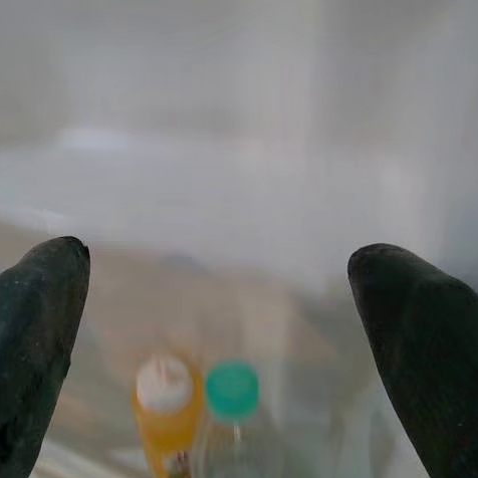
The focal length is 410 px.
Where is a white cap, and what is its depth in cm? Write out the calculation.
Position in the image: (164, 381)
Opposite edges: (164, 354), (164, 413)
Size in the image = 413 − 354 = 59 px
Real size ≈ 3.5 cm
Distance from the camera = focal length × real size / size in the image = 410 × 3.5 / 59 = 24.3 cm
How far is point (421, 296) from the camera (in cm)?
7.4
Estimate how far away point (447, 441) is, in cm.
6.6
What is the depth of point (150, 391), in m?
0.259
